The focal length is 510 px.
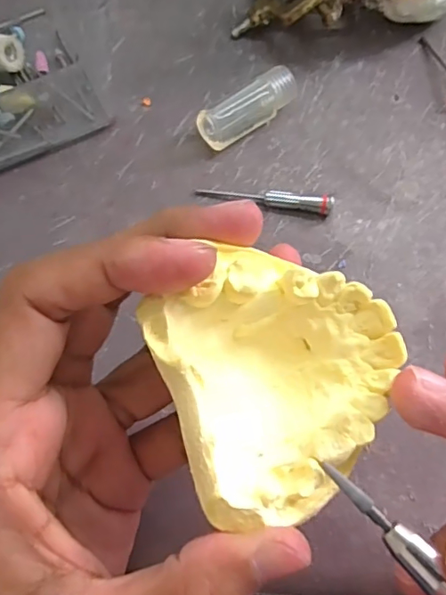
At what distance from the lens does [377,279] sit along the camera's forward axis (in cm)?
22.0

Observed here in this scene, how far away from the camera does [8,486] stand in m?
0.113

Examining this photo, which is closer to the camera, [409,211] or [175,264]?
[175,264]

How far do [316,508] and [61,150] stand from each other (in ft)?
0.648

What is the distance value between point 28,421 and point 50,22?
0.231 meters

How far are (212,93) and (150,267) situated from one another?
6.87 inches

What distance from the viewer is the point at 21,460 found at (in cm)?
11.7

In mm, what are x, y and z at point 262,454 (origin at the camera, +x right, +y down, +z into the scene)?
(10, 39, 124)

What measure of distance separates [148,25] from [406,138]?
0.145 m

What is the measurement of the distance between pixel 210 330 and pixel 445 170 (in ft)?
0.557

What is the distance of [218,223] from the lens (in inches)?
5.12

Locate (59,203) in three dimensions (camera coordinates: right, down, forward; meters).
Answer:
(-0.074, -0.042, 0.231)

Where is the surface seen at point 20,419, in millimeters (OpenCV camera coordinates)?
(-48, 29, 117)

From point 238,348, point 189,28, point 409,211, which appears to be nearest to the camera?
point 238,348

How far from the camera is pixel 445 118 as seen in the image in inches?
10.15

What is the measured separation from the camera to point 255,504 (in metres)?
0.114

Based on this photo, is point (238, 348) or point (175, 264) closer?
point (175, 264)

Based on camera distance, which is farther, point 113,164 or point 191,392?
point 113,164

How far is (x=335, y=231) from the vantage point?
0.230m

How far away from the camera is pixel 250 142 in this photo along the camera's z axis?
9.80 inches

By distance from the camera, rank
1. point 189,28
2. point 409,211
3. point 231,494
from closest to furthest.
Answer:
point 231,494
point 409,211
point 189,28

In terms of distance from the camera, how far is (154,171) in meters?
0.239

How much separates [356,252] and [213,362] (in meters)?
0.115
